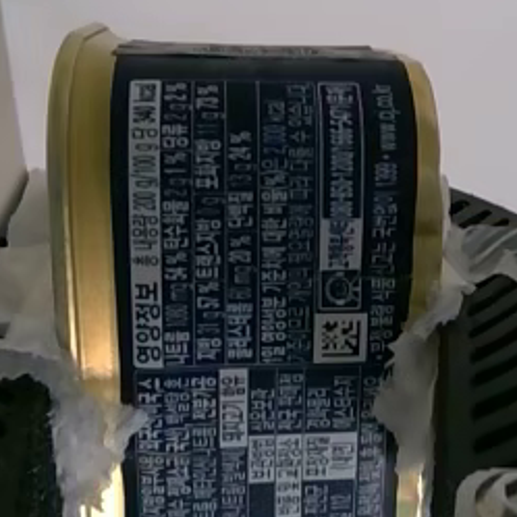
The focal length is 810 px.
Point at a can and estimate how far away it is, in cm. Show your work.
Location: (248, 192)
Opposite edges: (71, 351), (398, 332)
Apparent size = √((398 - 71)² + (351 - 332)²) = 328 px
True size ≈ 4.0 cm
Distance from the camera = focal length × true size / apparent size = 810 × 4.0 / 328 = 9.9 cm
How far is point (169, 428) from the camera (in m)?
0.100
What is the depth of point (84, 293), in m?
0.096
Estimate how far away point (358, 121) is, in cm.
9.8
